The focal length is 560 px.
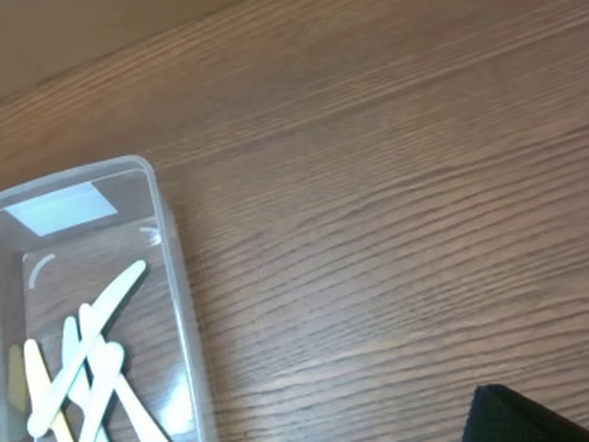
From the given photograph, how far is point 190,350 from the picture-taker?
42.1 centimetres

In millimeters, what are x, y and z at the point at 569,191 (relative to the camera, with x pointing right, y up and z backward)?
(213, 24, -480)

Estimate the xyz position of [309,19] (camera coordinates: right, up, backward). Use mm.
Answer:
(13, 204, -567)

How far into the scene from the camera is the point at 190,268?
493mm

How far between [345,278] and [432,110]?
171 mm

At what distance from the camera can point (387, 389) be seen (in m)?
0.443

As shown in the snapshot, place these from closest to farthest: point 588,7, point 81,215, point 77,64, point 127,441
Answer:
1. point 127,441
2. point 81,215
3. point 588,7
4. point 77,64

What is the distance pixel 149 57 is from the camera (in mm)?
576

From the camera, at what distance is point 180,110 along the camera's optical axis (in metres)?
0.549

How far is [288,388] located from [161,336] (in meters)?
0.116

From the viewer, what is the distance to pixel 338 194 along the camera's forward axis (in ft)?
1.643

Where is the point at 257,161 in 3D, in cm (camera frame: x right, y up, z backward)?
(-3.6, 5.5, -52.0)

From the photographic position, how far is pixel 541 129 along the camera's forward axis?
0.500 m

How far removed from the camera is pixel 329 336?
46.0 centimetres

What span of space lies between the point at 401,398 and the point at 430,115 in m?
0.242

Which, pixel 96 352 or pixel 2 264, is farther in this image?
pixel 2 264

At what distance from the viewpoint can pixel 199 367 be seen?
1.501 ft

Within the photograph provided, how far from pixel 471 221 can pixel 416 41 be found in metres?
0.182

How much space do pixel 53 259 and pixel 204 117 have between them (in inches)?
7.99

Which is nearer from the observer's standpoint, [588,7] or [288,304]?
[288,304]

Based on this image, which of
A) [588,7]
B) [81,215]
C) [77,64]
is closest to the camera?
[81,215]

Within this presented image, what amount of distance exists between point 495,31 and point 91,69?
0.405m
